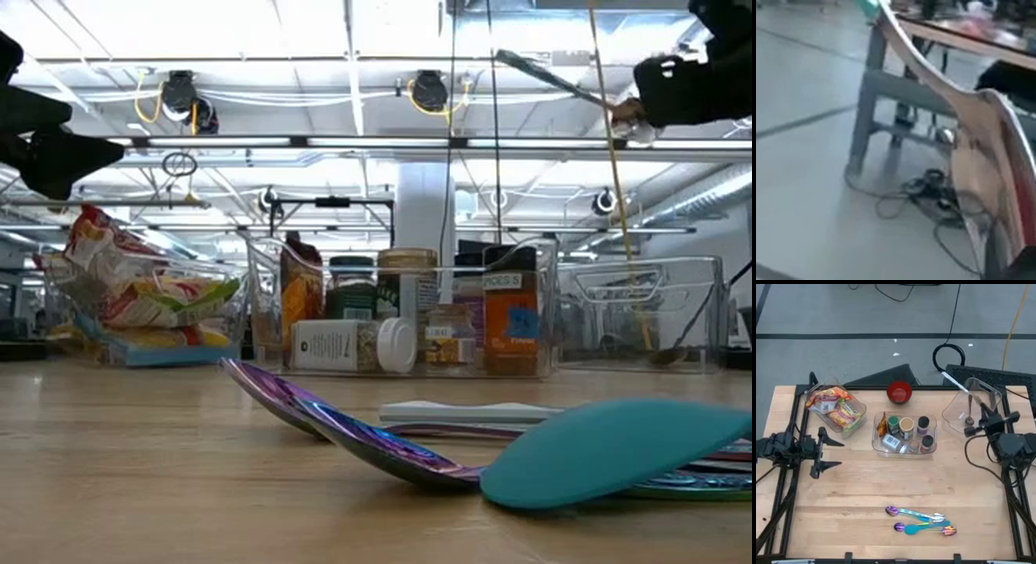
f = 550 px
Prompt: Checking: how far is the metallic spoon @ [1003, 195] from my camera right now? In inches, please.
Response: It's roughly 4.5 inches from the lens.

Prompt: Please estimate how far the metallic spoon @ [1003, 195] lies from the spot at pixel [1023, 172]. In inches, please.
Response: Best guess: 0.4 inches.

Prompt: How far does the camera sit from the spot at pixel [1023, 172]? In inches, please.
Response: That's 4.2 inches.

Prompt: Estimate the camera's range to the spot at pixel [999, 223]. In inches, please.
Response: 4.5 inches from the camera.

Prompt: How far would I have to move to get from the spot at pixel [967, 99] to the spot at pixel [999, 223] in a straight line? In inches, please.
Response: About 1.1 inches, straight-line.

